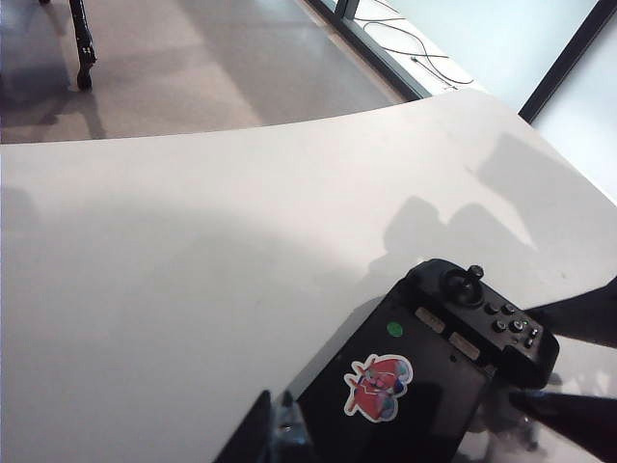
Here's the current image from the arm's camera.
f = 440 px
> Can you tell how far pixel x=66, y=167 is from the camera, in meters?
Relative to the camera, pixel x=66, y=167 sits at a depth of 0.321 meters.
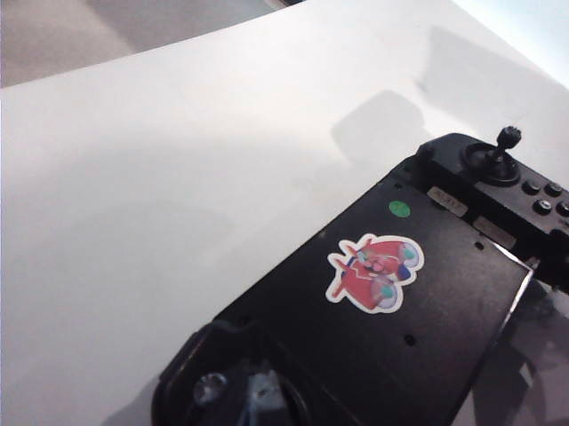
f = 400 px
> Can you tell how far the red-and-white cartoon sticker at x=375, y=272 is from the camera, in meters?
Relative to the camera, the red-and-white cartoon sticker at x=375, y=272 sits at a depth of 0.166 meters.
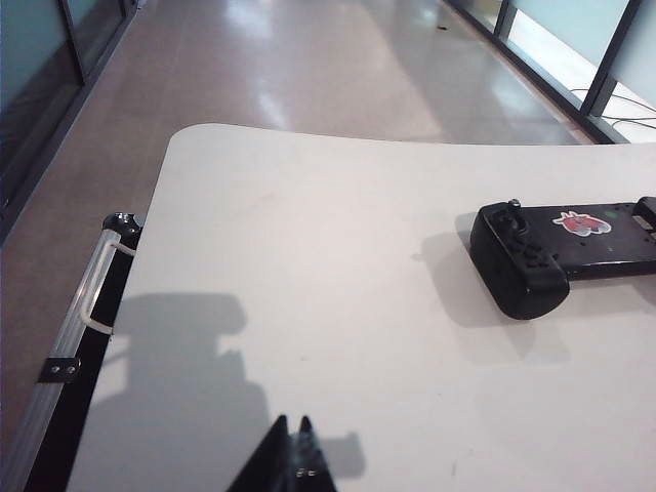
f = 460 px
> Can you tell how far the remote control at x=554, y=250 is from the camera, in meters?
Relative to the camera, the remote control at x=554, y=250 sits at a depth of 0.389 meters.
